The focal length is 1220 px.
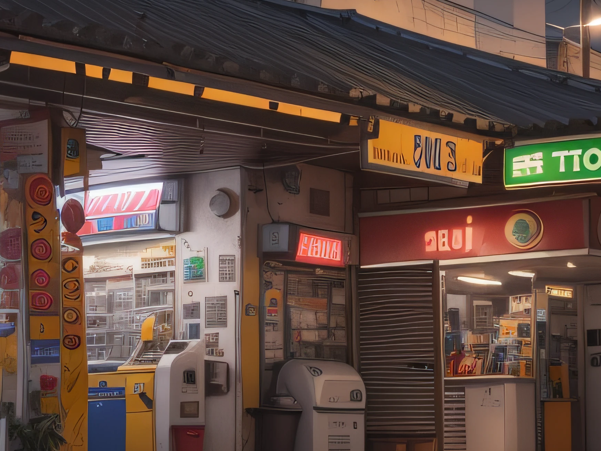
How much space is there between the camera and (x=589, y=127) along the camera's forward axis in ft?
46.0

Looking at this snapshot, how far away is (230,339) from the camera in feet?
46.3

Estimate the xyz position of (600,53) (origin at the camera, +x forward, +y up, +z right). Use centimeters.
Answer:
(4321, 616, 1075)

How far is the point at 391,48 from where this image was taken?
17.5 m

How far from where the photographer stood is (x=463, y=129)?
46.1 ft

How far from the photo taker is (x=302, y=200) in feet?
49.8

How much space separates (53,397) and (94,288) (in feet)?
13.3

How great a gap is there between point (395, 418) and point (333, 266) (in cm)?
208

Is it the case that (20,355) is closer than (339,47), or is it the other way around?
(20,355)

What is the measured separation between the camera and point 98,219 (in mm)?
15172

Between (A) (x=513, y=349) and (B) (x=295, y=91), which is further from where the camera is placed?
(A) (x=513, y=349)

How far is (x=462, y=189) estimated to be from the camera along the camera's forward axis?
15.2 m

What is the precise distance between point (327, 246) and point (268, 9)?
376 cm

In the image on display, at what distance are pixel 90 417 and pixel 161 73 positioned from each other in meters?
4.38

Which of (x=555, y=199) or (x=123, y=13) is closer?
(x=123, y=13)

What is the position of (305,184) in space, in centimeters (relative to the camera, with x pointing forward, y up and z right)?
(1525, 51, 6)

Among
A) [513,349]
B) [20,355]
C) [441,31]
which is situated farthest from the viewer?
[441,31]

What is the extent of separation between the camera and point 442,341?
52.0 feet

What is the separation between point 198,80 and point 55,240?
81.6 inches

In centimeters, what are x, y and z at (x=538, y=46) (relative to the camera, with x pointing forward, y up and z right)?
(4275, 634, 842)

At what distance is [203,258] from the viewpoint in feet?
47.2

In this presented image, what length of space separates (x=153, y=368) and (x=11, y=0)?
4466mm

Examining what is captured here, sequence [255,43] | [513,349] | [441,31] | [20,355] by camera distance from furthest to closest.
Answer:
1. [441,31]
2. [513,349]
3. [255,43]
4. [20,355]
